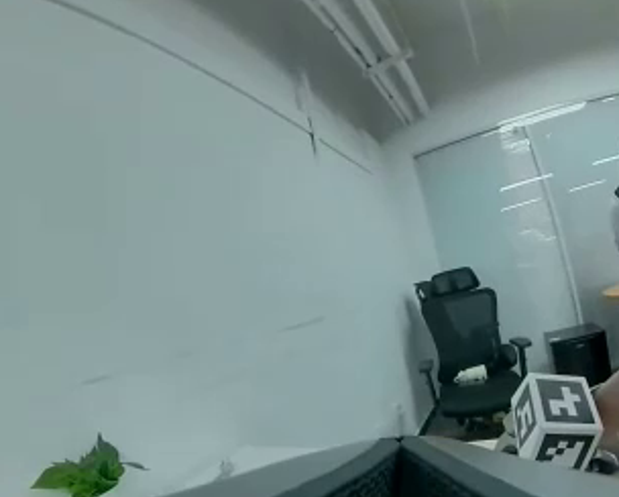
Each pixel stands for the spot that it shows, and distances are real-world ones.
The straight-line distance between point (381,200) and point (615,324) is 8 ft.
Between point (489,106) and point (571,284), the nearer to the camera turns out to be point (571,284).
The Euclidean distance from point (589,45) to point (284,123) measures 10 ft.
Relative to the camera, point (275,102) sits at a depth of 5 ft.
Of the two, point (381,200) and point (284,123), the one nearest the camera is point (284,123).
